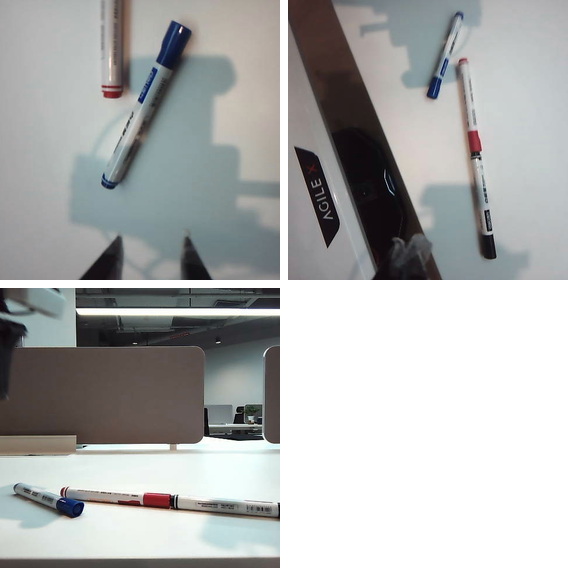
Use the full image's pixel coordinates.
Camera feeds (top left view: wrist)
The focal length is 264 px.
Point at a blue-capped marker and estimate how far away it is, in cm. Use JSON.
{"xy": [143, 106], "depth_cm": 20.4}
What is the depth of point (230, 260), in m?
0.242
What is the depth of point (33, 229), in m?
0.269
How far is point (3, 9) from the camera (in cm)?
22.1
